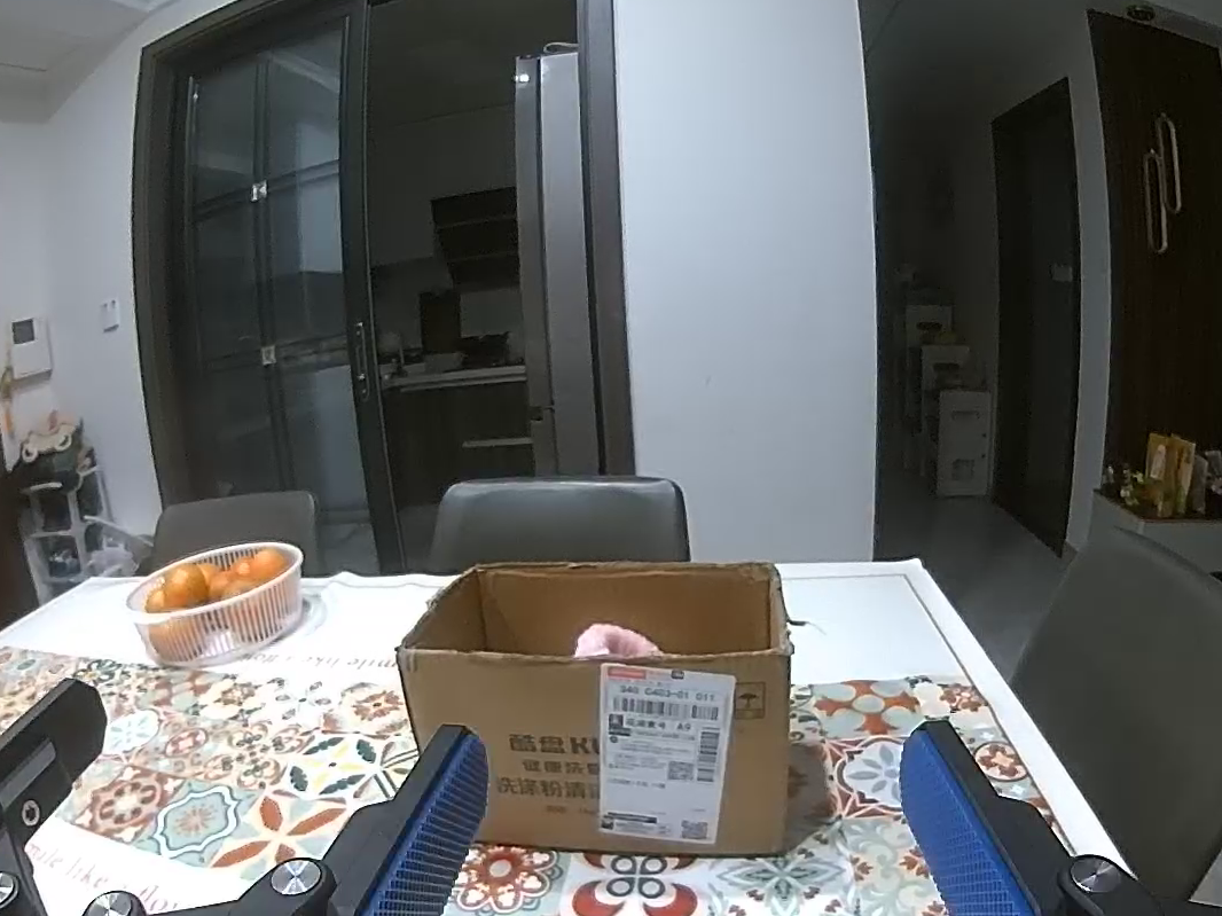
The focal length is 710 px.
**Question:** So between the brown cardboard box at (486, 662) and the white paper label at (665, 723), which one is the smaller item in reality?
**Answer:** The white paper label

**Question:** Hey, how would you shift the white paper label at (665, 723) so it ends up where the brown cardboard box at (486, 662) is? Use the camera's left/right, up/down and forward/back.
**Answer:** 0.100 metres to the left, then 0.034 metres up, then 0.005 metres back

